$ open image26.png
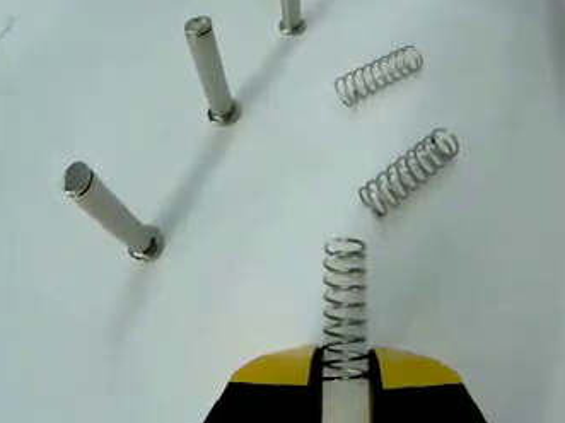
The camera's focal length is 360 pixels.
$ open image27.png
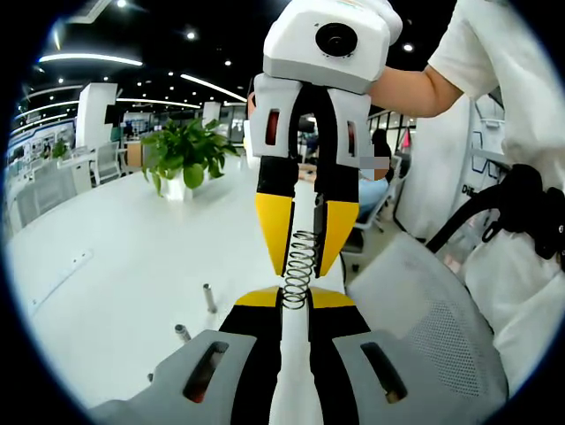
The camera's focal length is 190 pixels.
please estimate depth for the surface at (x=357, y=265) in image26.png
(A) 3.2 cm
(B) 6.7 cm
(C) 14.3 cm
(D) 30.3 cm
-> (C) 14.3 cm
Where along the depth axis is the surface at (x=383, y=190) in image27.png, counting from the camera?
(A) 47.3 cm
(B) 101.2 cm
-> (B) 101.2 cm
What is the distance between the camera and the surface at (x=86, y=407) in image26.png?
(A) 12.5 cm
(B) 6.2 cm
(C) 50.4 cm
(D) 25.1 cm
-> (A) 12.5 cm
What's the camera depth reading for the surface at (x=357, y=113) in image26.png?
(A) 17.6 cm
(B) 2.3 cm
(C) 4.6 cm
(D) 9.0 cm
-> (A) 17.6 cm
